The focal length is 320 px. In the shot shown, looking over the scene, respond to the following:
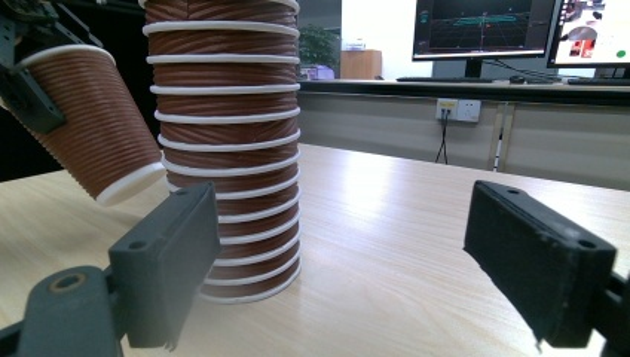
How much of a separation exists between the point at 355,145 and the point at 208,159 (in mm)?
1539

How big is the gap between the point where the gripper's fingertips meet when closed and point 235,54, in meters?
0.094

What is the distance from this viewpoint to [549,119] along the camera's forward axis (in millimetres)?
1199

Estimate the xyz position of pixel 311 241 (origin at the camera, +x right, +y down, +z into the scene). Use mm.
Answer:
(-3, 54, 275)

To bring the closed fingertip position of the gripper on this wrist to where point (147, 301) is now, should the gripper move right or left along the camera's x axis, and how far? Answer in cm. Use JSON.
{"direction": "left", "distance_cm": 4.3}

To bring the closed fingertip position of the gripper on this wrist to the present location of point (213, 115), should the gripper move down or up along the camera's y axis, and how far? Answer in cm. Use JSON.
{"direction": "up", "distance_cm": 3.8}

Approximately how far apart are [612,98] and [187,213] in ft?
4.590

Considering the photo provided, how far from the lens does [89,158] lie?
0.793 feet

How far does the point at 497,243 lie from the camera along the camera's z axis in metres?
0.087

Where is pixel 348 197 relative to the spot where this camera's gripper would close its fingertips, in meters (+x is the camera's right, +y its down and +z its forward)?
(0.030, 0.016, 0.261)

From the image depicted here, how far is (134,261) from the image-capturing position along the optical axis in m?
0.063

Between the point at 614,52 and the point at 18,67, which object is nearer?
the point at 18,67

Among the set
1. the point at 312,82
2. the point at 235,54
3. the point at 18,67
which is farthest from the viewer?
the point at 312,82

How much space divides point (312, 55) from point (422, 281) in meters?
4.370

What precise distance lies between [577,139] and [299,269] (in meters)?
1.359

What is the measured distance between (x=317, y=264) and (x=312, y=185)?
18.2cm

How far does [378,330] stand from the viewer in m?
0.178

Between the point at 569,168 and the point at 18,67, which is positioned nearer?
the point at 18,67

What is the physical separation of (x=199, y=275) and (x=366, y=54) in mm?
4537

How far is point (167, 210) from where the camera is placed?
0.263 ft

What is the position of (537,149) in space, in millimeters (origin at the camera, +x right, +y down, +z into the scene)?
(867, -110, 1249)

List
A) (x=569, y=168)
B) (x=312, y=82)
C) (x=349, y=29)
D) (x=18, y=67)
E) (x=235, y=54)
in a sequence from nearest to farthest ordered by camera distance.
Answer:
(x=235, y=54), (x=18, y=67), (x=569, y=168), (x=312, y=82), (x=349, y=29)

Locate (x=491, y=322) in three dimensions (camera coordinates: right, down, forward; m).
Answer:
(0.101, 0.082, 0.183)

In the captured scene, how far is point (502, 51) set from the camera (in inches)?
59.98

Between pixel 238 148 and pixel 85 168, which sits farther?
pixel 85 168

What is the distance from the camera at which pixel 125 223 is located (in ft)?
1.008

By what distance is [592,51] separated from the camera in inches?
51.96
